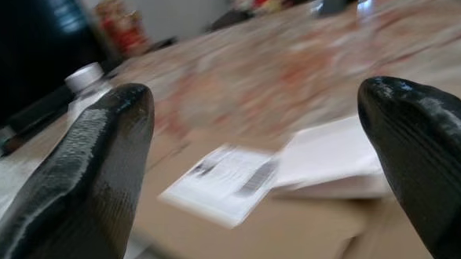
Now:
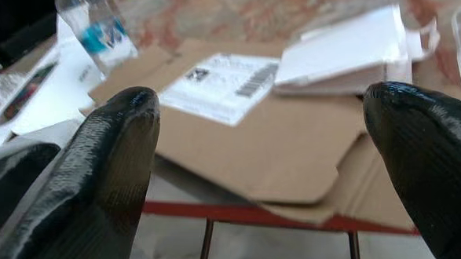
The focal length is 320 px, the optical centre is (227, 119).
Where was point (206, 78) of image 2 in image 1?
[211, 174]
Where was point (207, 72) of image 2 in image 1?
[211, 167]
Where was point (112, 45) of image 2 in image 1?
hidden
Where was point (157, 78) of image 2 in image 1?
[164, 170]
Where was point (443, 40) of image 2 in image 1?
hidden
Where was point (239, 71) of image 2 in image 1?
[242, 167]
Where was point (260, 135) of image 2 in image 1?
[260, 239]
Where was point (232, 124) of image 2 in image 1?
[234, 225]
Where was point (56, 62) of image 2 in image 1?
hidden
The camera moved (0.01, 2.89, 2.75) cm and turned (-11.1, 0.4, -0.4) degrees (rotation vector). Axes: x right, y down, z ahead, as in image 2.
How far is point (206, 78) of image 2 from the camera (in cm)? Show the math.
Same point in image 1: (211, 174)
Lens distortion: small
With the camera's turn undone = (211, 174) rotated by (11.1, -0.4, 0.4) degrees = (209, 111)
Parallax in y = 111 - 78 = 33 px
Pixels from centre = 111 - 119 = -8 px
Depth = (focal length * move down - pixels from centre * move ahead) / parallax = (320 * 2.89 - (-8) * 2.75) / 33 = (924.8 - (-22)) / 33 = 946.8 / 33 = 28.7 cm
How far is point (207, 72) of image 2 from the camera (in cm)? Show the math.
Same point in image 1: (211, 167)
Lens distortion: small
With the camera's turn undone = (211, 167) rotated by (11.1, -0.4, 0.4) degrees = (209, 105)
Parallax in y = 105 - 72 = 33 px
Pixels from centre = 105 - 119 = -14 px
Depth = (focal length * move down - pixels from centre * move ahead) / parallax = (320 * 2.89 - (-14) * 2.75) / 33 = (924.8 - (-38.5)) / 33 = 963.3 / 33 = 29.2 cm
